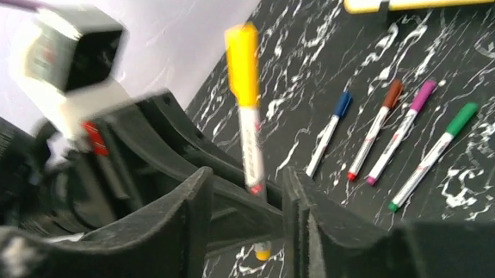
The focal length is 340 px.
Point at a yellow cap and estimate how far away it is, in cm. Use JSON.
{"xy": [242, 37], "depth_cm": 17.0}
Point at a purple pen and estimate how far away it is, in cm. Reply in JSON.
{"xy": [427, 88], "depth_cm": 39.6}
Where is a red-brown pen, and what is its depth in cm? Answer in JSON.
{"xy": [389, 101], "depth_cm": 41.9}
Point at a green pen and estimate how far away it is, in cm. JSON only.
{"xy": [469, 109], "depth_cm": 35.3}
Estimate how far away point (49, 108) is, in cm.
18.2
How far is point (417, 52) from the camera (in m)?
0.44
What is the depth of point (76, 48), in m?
0.17
